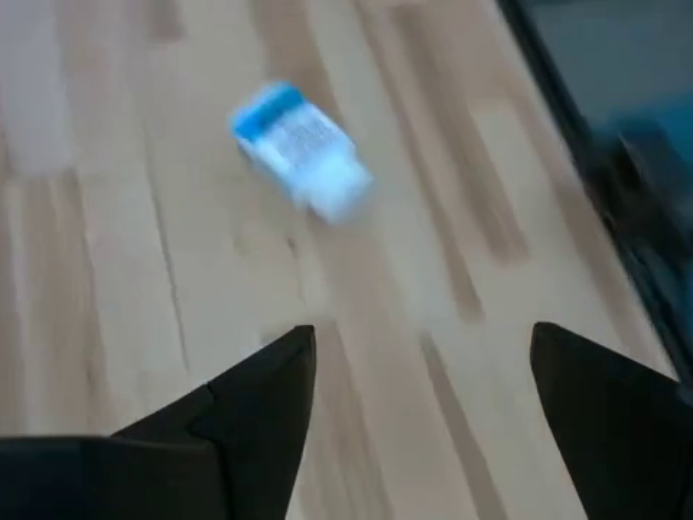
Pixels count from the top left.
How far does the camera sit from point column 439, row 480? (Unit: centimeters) roughly 25.5 cm
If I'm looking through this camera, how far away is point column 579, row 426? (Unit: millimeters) roughly 82 mm
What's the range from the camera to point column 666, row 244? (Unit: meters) roughly 0.260 m
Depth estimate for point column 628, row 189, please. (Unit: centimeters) roughly 26.2 cm
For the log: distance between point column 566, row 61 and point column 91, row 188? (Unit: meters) roughly 0.343 m
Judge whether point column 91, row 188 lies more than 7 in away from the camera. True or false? true
